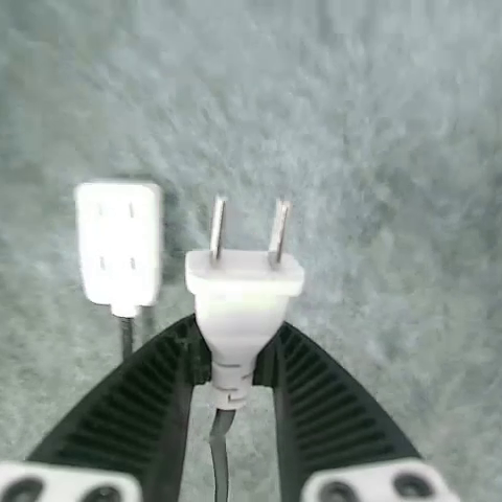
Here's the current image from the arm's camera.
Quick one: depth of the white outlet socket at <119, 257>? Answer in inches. 7.5
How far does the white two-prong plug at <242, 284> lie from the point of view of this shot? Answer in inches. 4.1
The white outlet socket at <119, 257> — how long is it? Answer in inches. 2.3
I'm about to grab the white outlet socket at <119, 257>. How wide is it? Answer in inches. 1.3
